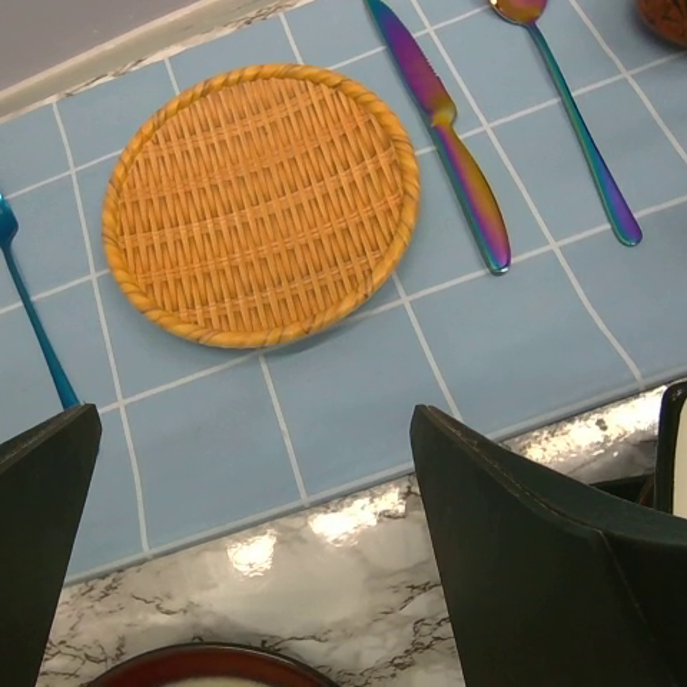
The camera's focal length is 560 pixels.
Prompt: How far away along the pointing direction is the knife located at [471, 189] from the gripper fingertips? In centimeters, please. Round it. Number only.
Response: 18

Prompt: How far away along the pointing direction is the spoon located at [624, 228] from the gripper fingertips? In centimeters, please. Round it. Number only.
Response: 15

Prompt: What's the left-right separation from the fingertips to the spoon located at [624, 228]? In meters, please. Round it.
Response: 0.19 right

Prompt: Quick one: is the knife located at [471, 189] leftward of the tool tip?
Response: nope

